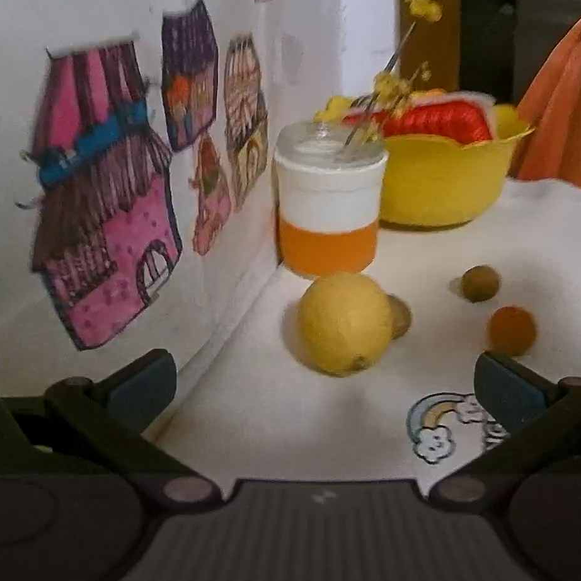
**Any idea how wide the large yellow pear at <346, 319> is, in cm? Tell me briefly.**
Probably around 5.2 centimetres.

**Looking at this photo, what's the depth of the large yellow pear at <346, 319>, in cm? Tell me briefly.**
Its depth is about 24.6 centimetres.

**Which of the yellow basket and the small brown fruit at <479, 285> is the camera farther from? Tell me briefly.**
The yellow basket is further away.

**Can you estimate how far the yellow basket at <438, 183> is from the large yellow pear at <346, 319>, in cm? Tell me briefly.**
Estimated: 19.0 centimetres.

